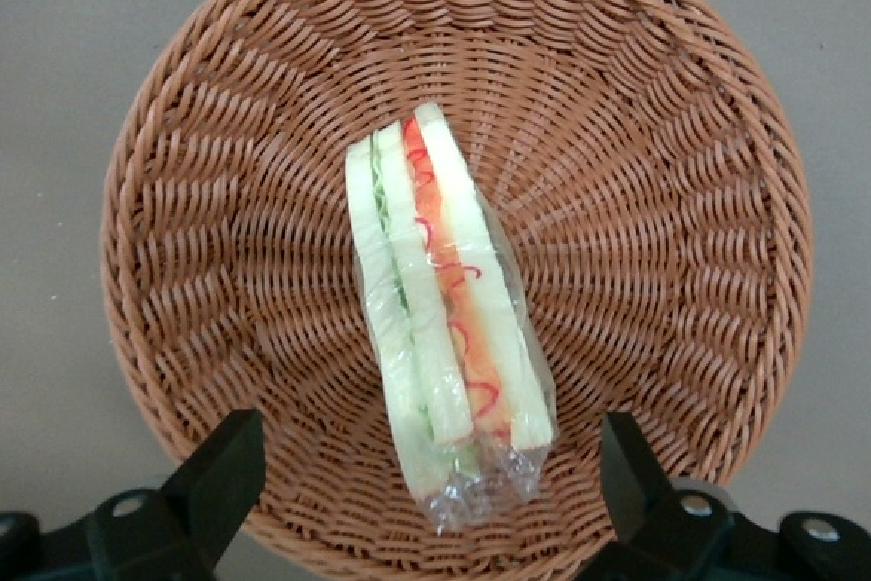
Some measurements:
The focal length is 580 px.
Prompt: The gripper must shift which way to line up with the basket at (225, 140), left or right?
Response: Left

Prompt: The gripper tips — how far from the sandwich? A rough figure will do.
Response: Around 0.04 m

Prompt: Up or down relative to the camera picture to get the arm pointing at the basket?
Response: Up

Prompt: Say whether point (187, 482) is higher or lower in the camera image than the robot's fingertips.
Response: Lower

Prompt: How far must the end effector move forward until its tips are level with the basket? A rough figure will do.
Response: Around 0.11 m

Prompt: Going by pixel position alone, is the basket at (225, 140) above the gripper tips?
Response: Yes

